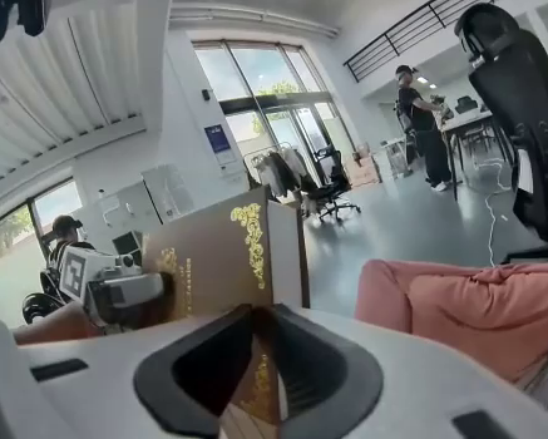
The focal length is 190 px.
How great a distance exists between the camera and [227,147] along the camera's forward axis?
292.9 cm

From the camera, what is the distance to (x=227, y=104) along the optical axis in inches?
128.98

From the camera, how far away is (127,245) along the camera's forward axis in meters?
1.792

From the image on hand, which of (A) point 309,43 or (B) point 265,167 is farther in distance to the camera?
(A) point 309,43

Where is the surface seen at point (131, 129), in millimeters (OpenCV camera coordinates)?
(-2044, -1287, 2140)

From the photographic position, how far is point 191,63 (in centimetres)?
264.8

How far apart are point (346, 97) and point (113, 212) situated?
624.5cm

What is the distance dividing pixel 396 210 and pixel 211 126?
307.1 cm

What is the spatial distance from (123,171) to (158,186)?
80.5cm

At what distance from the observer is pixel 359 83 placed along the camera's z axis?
518.8 centimetres

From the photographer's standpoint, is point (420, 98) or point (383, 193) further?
point (383, 193)

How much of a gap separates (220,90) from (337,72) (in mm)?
4066

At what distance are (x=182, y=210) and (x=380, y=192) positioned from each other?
337.8 centimetres

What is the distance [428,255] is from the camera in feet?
4.223

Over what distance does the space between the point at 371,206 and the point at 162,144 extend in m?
3.390

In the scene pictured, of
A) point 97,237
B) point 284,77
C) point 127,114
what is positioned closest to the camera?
point 97,237

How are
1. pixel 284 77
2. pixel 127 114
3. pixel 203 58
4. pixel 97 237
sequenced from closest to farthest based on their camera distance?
pixel 97 237 < pixel 127 114 < pixel 203 58 < pixel 284 77

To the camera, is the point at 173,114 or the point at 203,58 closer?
the point at 173,114

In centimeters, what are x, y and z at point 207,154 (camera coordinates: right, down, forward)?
(-103.0, -100.8, 275.0)

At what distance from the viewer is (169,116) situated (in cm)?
249.1

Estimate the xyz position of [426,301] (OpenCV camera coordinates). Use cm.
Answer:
(35.8, 19.3, 36.4)

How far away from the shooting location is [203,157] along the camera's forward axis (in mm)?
2724

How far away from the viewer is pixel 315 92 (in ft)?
15.093
